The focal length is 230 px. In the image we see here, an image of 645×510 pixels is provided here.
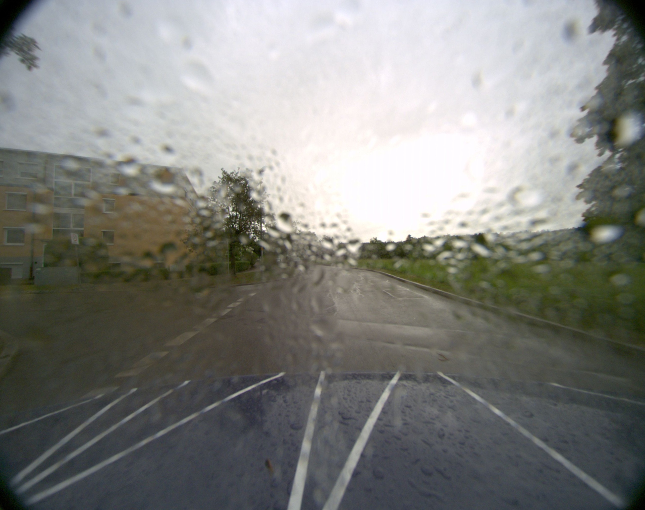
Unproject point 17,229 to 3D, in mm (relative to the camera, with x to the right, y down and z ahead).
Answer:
(-23747, -2187, 17561)

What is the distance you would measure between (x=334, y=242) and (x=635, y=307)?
72.8 metres

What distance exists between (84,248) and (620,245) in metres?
24.8

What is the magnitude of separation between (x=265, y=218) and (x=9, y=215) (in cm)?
2042

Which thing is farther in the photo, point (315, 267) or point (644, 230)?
point (315, 267)

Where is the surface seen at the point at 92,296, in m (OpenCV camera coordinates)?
(-10.95, 1.84, 10.73)

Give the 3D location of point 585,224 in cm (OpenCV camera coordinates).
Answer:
(643, -80, 555)

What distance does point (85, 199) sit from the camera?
18.9 metres

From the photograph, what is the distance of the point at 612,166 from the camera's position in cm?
424

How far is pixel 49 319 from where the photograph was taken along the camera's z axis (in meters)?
6.40

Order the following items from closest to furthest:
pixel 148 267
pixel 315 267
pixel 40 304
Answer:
pixel 40 304 → pixel 148 267 → pixel 315 267

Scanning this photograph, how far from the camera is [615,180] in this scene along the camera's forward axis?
4.27 m

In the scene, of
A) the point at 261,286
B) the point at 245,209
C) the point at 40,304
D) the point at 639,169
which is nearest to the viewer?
the point at 639,169

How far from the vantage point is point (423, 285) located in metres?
10.3

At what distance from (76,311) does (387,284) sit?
1186 centimetres

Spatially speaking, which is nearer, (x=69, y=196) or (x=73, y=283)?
(x=73, y=283)

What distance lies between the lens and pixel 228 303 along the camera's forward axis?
832 cm

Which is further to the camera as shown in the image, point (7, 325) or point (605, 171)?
point (7, 325)

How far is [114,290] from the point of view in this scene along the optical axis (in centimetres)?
1259

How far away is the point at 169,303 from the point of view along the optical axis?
8.73 meters

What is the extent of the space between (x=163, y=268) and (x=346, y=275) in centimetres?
1681

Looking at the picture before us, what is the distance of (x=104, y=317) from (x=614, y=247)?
42.3 ft

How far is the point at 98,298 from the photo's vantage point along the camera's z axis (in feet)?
32.3
